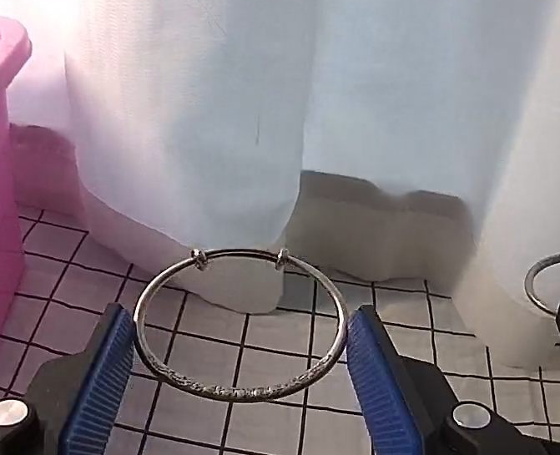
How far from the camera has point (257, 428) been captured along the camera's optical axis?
1.002ft

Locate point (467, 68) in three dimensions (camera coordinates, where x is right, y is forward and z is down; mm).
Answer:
(122, 302, -100)

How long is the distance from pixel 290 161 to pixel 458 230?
0.157 meters

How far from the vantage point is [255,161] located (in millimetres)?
282

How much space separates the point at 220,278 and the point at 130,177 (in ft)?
0.308

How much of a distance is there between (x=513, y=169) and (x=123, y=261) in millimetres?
288

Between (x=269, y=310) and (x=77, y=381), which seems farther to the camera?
(x=269, y=310)

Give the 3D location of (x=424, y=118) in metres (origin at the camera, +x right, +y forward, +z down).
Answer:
(0.097, 0.328, -0.071)

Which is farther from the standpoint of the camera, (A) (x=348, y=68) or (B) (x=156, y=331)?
(B) (x=156, y=331)

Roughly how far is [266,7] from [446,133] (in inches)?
6.65

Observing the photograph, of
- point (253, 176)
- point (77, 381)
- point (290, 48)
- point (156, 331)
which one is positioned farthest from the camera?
point (156, 331)

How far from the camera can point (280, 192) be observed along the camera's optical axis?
309mm

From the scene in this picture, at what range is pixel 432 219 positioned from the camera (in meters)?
0.376

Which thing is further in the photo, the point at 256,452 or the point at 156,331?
the point at 156,331

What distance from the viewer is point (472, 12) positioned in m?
0.279

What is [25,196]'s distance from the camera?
15.77 inches

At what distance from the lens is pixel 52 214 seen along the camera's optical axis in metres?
0.405

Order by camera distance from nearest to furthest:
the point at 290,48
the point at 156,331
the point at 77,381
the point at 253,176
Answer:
the point at 77,381, the point at 290,48, the point at 253,176, the point at 156,331

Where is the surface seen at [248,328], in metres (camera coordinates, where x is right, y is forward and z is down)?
(-0.022, 0.359, 0.072)

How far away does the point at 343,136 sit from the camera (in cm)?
34.0

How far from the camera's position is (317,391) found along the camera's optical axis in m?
0.331

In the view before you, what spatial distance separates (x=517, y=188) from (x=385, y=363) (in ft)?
0.772

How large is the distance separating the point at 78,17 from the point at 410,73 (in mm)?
203
